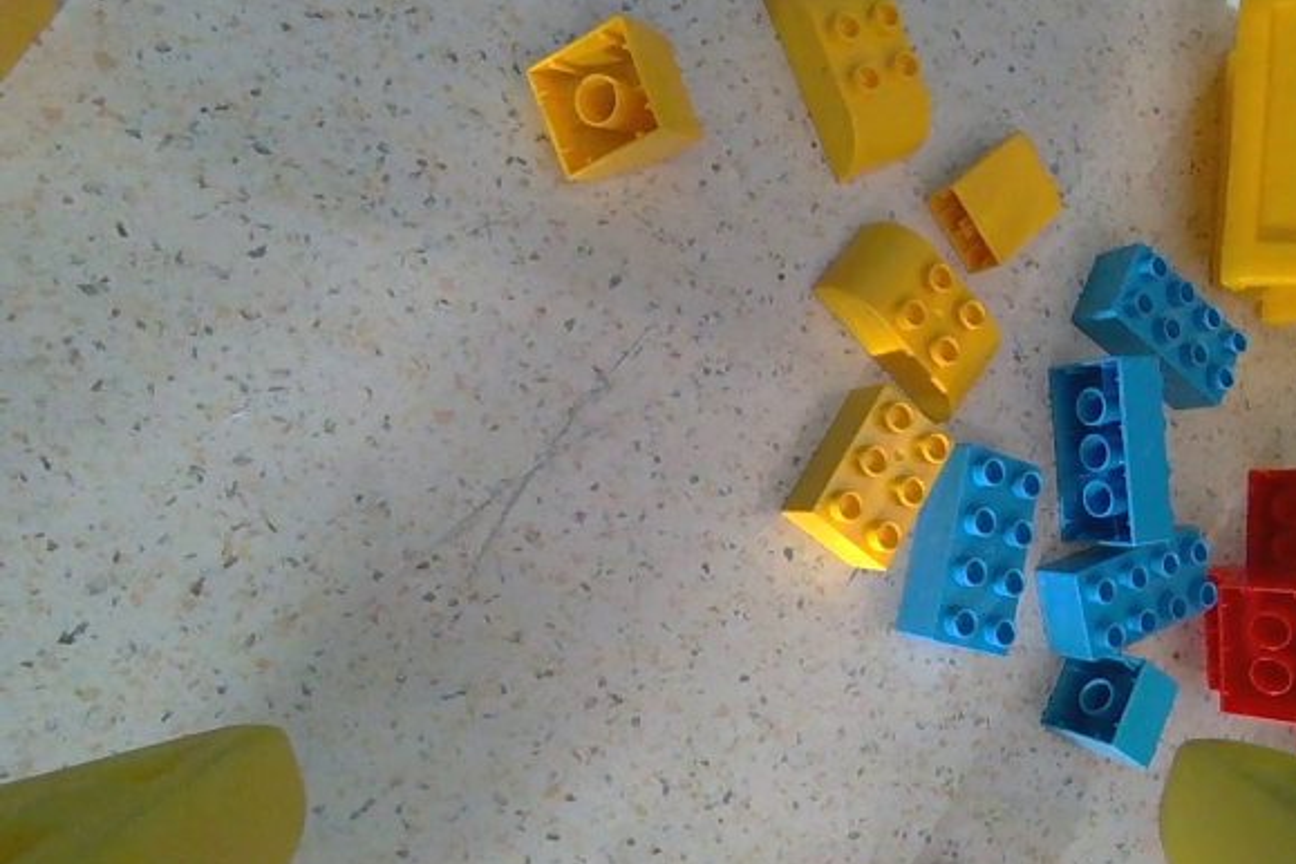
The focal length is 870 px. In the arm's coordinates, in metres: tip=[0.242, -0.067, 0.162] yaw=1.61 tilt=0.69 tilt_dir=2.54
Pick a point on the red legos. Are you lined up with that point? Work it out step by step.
Red legos: at (1288, 616)
Going straight down, the gripper lands at: (478, 619)
Offset right in the picture ≈ 0.280 m
Offset up in the picture ≈ -0.009 m
Picture right, in the arm's axes = (cos(yaw), sin(yaw)) = (cos(1.61), sin(1.61)) = (-0.039, 0.999)
Picture up, in the arm's axes = (-sin(yaw), cos(yaw)) = (-0.999, -0.039)
Move = offset right × picture right + offset up × picture up = 0.280 × (-0.039, 0.999) + (-0.009) × (-0.999, -0.039) = (-0.002, 0.280) m
Target = tip + move = (0.242, -0.067) + (-0.002, 0.280) = (0.240, 0.213) m
Distance to move = √((-0.002)² + 0.280²) = 0.280 m
Lined up (within 0.02 m)? 0.280 ≥ 0.02, so no
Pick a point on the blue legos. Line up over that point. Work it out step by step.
Blue legos: at (970, 547)
Going straight down, the gripper lands at: (478, 619)
Offset right in the picture ≈ 0.148 m
Offset up in the picture ≈ 0.017 m
Picture right, in the arm's axes = (cos(yaw), sin(yaw)) = (cos(1.61), sin(1.61)) = (-0.039, 0.999)
Picture up, in the arm's axes = (-sin(yaw), cos(yaw)) = (-0.999, -0.039)
Move = offset right × picture right + offset up × picture up = 0.148 × (-0.039, 0.999) + 0.017 × (-0.999, -0.039) = (-0.023, 0.147) m
Target = tip + move = (0.242, -0.067) + (-0.023, 0.147) = (0.219, 0.080) m
Distance to move = √((-0.023)² + 0.147²) = 0.149 m
Lined up before moving (within 0.02 m)? 0.149 ≥ 0.02, so no
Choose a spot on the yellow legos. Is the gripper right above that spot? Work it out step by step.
Yellow legos: at (871, 471)
Going straight down, the gripper lands at: (478, 619)
Offset right in the picture ≈ 0.110 m
Offset up in the picture ≈ 0.041 m
Picture right, in the arm's axes = (cos(yaw), sin(yaw)) = (cos(1.61), sin(1.61)) = (-0.039, 0.999)
Picture up, in the arm's axes = (-sin(yaw), cos(yaw)) = (-0.999, -0.039)
Move = offset right × picture right + offset up × picture up = 0.110 × (-0.039, 0.999) + 0.041 × (-0.999, -0.039) = (-0.045, 0.108) m
Target = tip + move = (0.242, -0.067) + (-0.045, 0.108) = (0.197, 0.041) m
Distance to move = √((-0.045)² + 0.108²) = 0.117 m
Lined up (within 0.02 m)? 0.117 ≥ 0.02, so no
